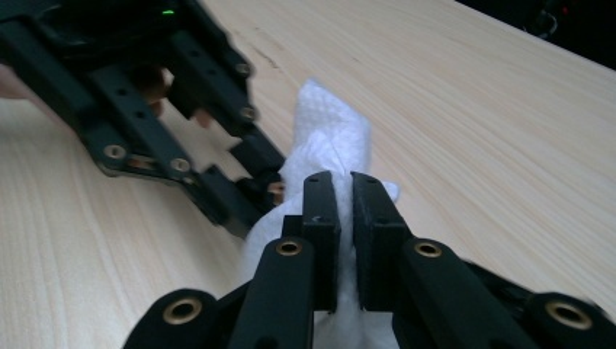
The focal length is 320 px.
As far as I can tell, the white wipe at x=330, y=143 is 12.3 cm from the camera.
A string stretched from the white wipe at x=330, y=143 to the spot at x=105, y=185 would measure 15.7 cm.
The range from the camera to the spot at x=177, y=61 is 13.9 cm.
In the real scene, the spot at x=285, y=213 and the spot at x=177, y=61 are separated by 9.1 cm, point to point.
Of the two, the spot at x=363, y=25 and the spot at x=140, y=99, the one nearest the camera is the spot at x=140, y=99.
The spot at x=105, y=185 appears at a camera distance of 19.8 cm.
Relative to the camera, the spot at x=285, y=213 sits at a depth of 9.6 cm.
